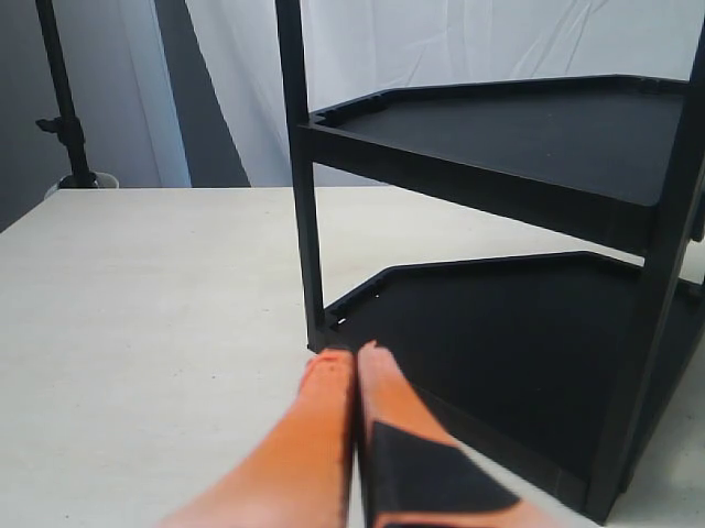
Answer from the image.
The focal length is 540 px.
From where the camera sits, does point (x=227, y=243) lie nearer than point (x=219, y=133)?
Yes.
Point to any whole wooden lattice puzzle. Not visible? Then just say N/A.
N/A
